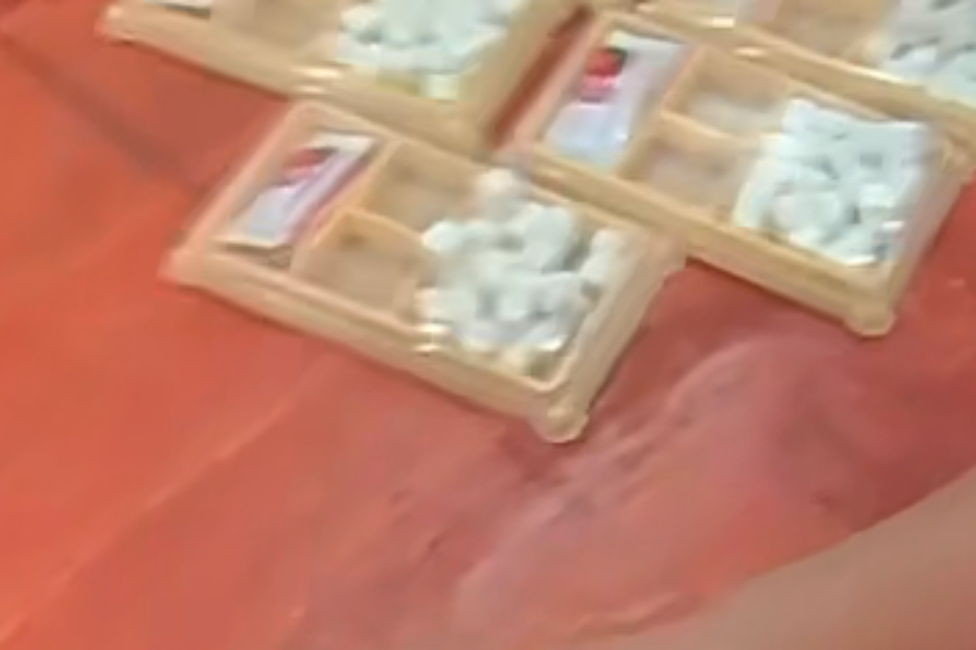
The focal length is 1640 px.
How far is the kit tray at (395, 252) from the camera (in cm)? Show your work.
Opposite edges: (229, 179), (626, 344)
True size ≈ 13.3 cm
Size in the image = √((626 − 229)² + (344 − 179)²) = 430 px
Depth = focal length × true size / size in the image = 1640 × 13.3 / 430 = 50.7 cm
